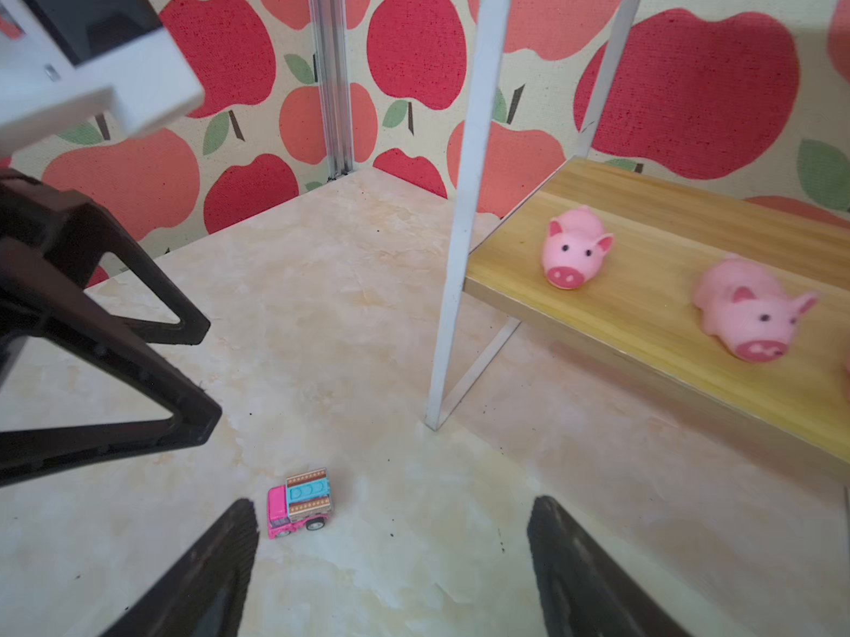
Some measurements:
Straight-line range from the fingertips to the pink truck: 0.180 m.
